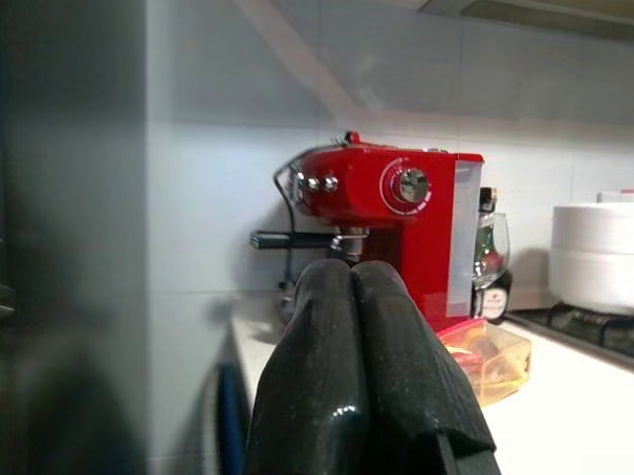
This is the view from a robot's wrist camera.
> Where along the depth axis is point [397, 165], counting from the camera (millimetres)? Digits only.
552
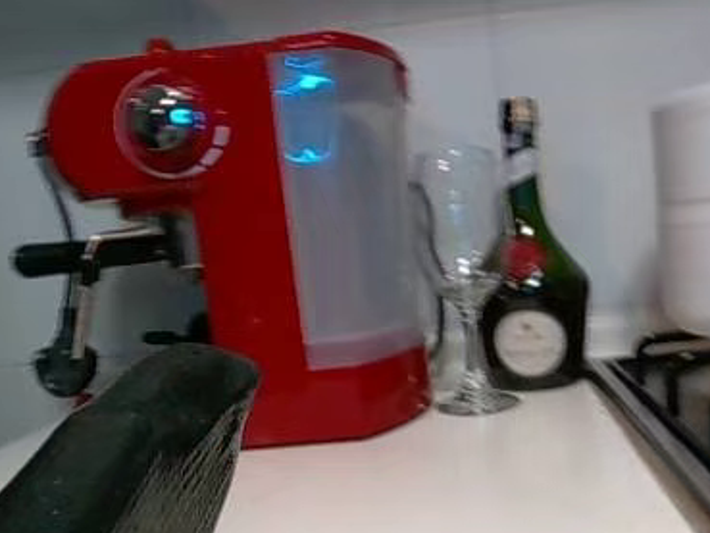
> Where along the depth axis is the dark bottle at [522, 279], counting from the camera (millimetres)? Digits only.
626
